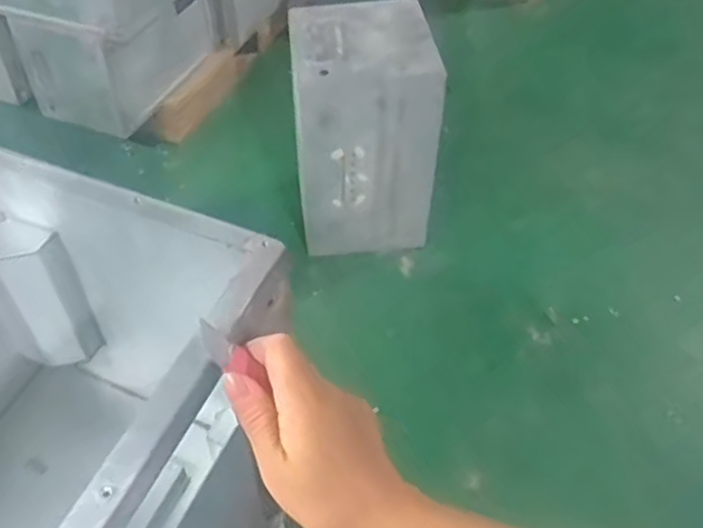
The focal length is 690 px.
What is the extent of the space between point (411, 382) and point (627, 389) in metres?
0.47

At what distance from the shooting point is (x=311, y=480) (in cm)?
34.1

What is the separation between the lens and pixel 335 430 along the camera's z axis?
356mm

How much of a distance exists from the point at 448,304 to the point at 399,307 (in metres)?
0.11

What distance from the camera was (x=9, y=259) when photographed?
1.694 feet

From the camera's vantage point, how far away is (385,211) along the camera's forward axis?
5.462ft

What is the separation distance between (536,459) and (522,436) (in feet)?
0.16

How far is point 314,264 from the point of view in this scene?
167.1 cm

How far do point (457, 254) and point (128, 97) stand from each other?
3.112ft

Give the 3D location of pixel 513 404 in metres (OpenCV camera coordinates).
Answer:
(0.366, 0.321, 1.627)

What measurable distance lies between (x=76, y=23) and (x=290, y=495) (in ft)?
5.26

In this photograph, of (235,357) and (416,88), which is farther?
(416,88)

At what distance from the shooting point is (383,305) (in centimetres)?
165.6

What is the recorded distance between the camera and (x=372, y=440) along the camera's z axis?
1.223 ft

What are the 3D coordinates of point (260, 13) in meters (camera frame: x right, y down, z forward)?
(-0.301, -0.823, 2.225)

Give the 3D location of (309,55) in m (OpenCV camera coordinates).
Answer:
(-0.092, -0.454, 1.484)

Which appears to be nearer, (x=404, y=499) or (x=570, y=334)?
(x=404, y=499)

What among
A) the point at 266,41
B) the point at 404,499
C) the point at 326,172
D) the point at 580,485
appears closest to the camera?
the point at 404,499

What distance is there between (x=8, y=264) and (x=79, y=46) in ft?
4.54

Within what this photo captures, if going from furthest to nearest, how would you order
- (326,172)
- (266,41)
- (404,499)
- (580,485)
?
(266,41) → (326,172) → (580,485) → (404,499)

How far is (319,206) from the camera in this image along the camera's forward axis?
1.66 metres

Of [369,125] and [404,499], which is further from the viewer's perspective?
[369,125]

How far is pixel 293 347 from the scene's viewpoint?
1.200 ft
